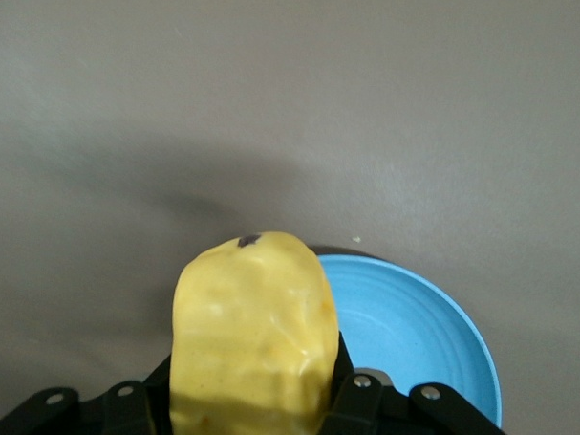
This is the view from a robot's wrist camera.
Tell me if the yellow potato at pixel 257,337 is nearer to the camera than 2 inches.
no
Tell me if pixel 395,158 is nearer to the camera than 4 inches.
no
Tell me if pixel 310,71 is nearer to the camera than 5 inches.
no
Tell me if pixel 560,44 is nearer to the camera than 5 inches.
no
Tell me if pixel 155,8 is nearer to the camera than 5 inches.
no
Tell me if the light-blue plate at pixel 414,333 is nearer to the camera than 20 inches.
yes
